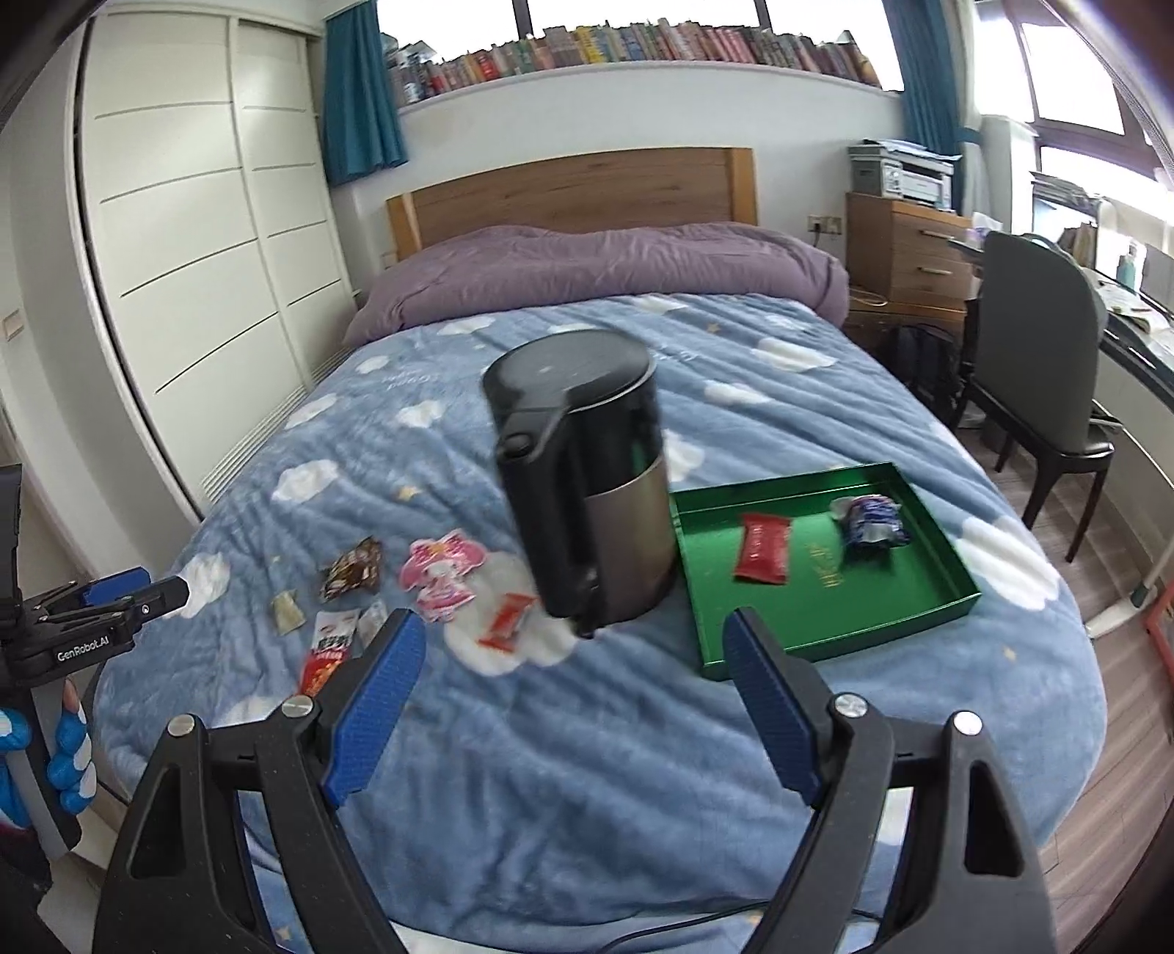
Q: Of left or right, which half of the picture contains the blue-and-white wrapped snack?
A: right
Q: If a lid made to fit the red packet at [765, 558] were put over the black electric kettle, would it be too small?
A: yes
Q: Coming at the blue-and-white wrapped snack from the side opposite the black electric kettle: is that the right or left in the camera image?
A: right
Q: If the camera image is displayed rotated a half-turn, which side, left or right, would the black electric kettle be on relative to the red packet at [765, 558]?
A: right
Q: Should I tell someone to clear more table space for the black electric kettle than for the red packet at [765, 558]?
A: yes
